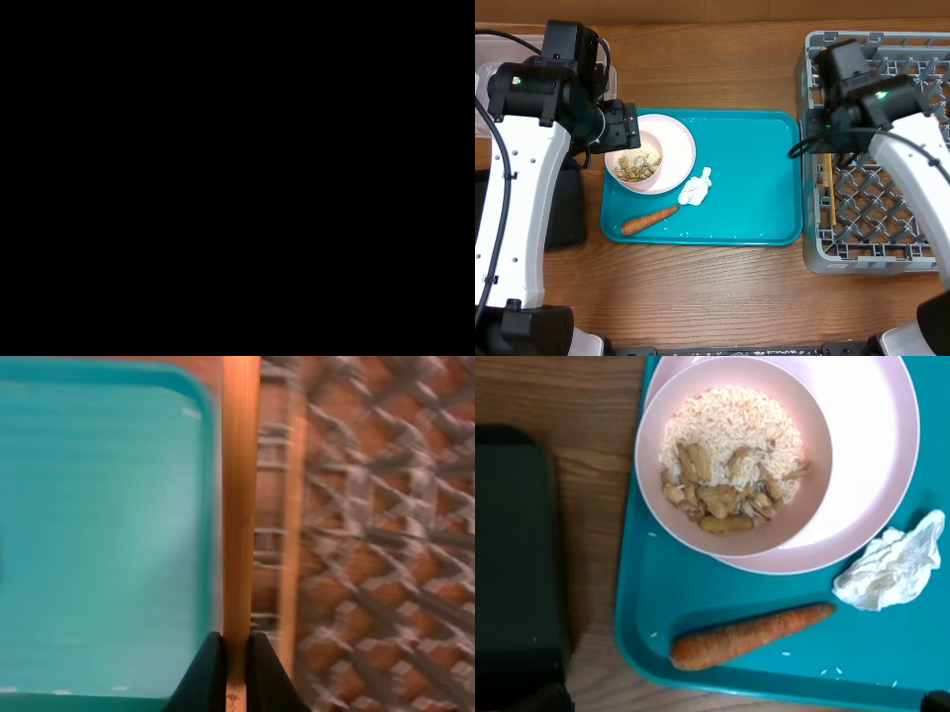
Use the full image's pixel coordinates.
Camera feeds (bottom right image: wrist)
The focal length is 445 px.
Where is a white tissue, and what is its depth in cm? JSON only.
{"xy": [890, 566], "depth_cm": 32.1}
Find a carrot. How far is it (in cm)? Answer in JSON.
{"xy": [750, 636], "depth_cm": 32.2}
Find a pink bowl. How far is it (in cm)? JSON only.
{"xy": [811, 457], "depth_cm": 28.9}
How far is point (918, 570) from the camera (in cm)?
31.7
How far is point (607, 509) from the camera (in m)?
0.315
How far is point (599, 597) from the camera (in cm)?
32.7
